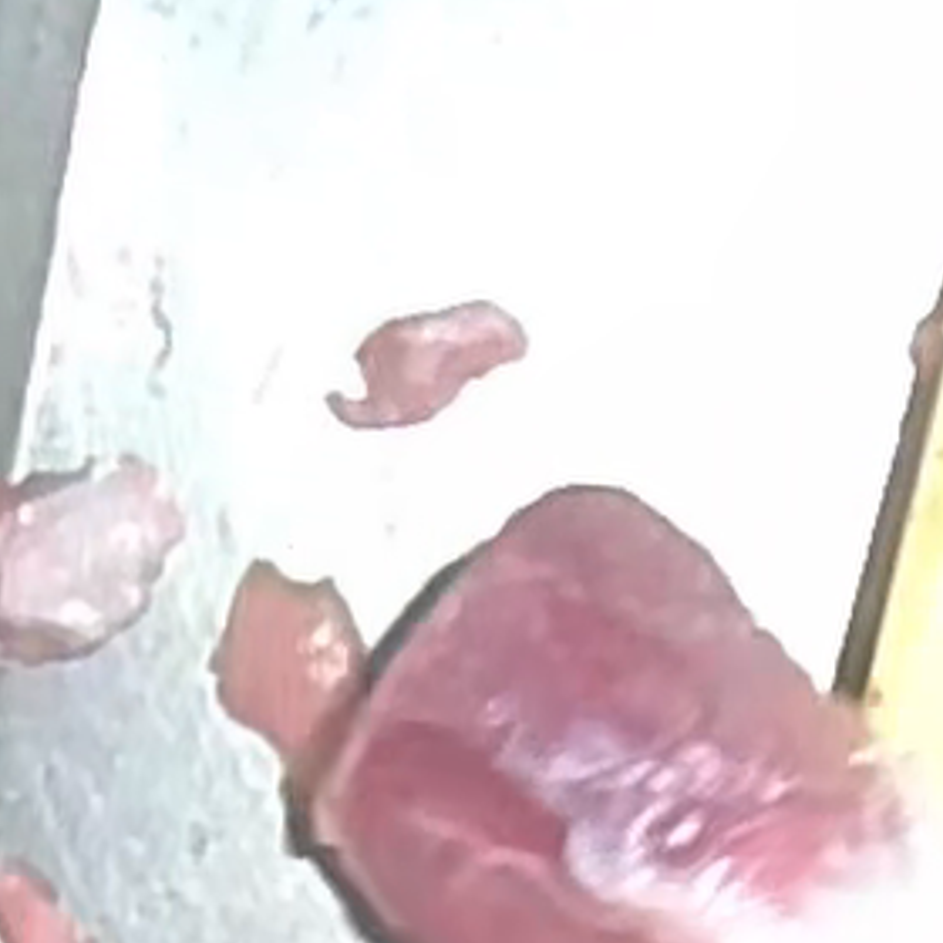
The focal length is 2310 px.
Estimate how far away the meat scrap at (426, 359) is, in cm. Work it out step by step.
Edges: (338, 421), (504, 309)
True span ≈ 4.9 cm
Span in the image = √((504 − 338)² + (421 − 309)²) = 200 px
Distance from the camera = focal length × true span ÷ span in the image = 2310 × 4.9 ÷ 200 = 56.6 cm
